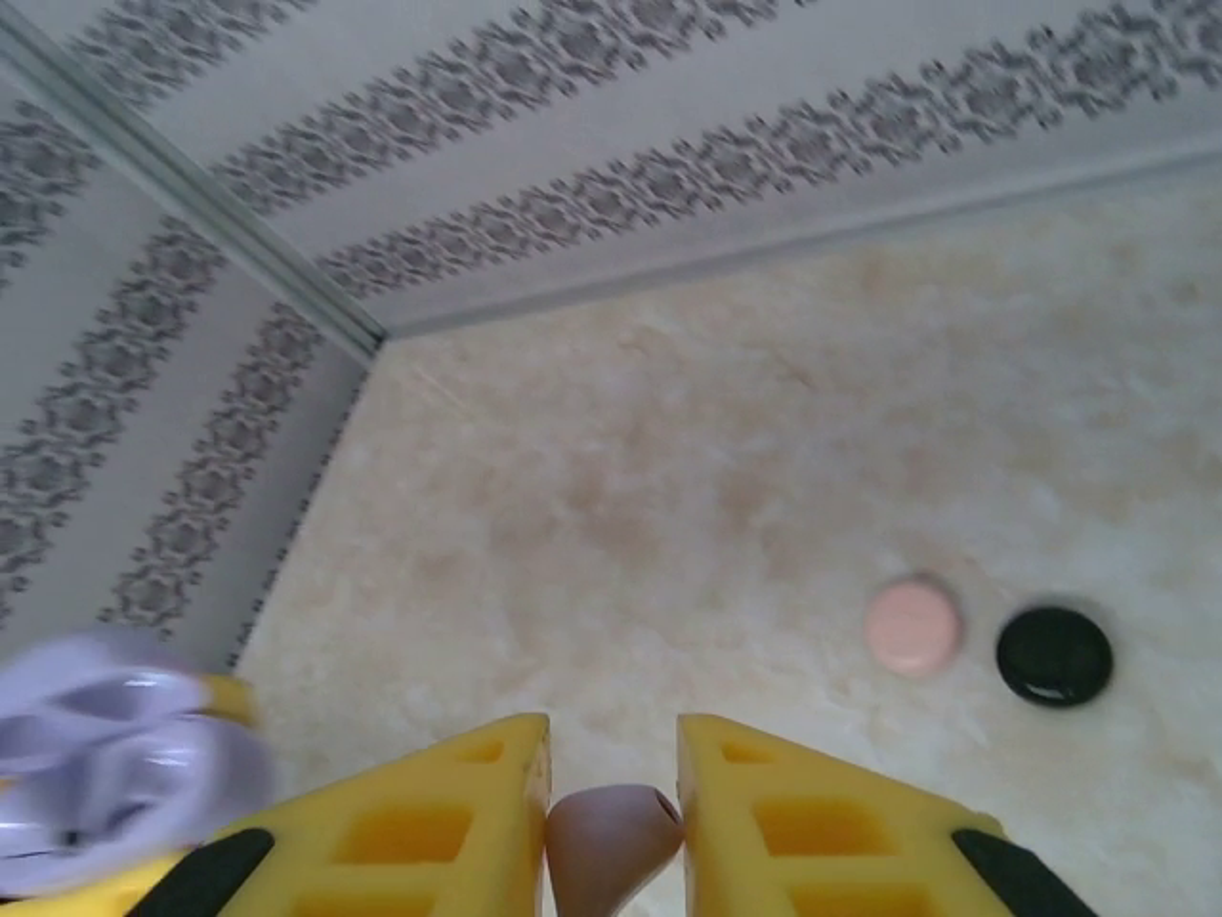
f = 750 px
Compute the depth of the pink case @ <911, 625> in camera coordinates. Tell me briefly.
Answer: Relative to the camera, the pink case @ <911, 625> sits at a depth of 38.9 cm.
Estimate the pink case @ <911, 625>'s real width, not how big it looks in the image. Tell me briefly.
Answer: Edge to edge, the pink case @ <911, 625> spans 4.9 cm.
